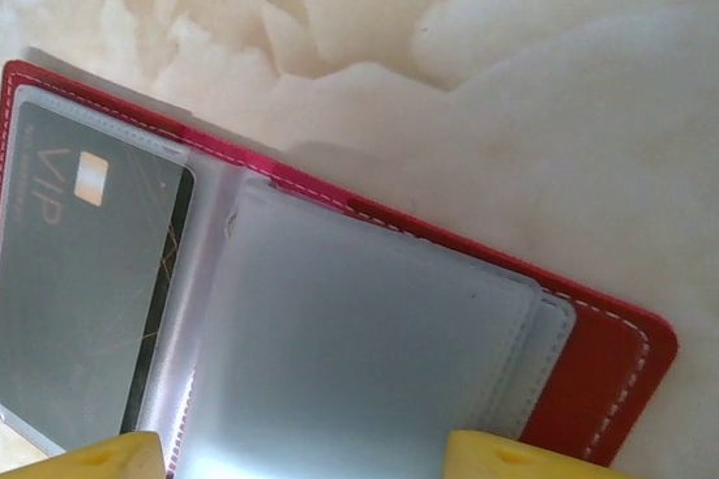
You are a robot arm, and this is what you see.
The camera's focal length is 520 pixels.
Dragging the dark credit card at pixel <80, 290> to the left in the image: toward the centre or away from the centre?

Away from the centre.

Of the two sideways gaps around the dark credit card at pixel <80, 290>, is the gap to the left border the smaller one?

Yes.

